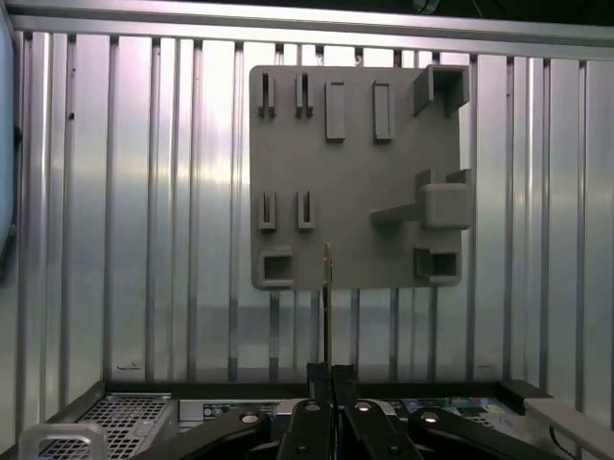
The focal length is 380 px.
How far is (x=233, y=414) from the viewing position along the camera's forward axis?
0.362 feet

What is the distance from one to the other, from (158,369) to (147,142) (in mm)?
219

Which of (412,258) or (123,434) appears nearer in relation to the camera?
(123,434)

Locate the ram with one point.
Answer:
(327, 287)

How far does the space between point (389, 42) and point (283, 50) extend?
0.354 ft

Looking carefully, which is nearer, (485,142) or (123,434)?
(123,434)

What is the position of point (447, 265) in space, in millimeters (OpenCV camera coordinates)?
(130, 28, 348)

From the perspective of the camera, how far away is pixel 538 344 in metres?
0.388

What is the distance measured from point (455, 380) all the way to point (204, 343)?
25.2 cm

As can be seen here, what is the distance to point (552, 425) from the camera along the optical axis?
0.293m

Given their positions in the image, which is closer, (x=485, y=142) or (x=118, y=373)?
(x=118, y=373)

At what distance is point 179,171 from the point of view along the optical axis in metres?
0.367

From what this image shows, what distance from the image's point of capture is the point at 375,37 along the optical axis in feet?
1.250

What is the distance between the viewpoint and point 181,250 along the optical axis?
0.366 m

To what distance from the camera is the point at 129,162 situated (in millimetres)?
363

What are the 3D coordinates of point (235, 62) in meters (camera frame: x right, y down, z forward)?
(-0.069, -0.171, 0.374)

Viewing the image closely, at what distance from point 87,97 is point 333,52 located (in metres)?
0.243

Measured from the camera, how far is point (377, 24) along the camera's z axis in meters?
0.381
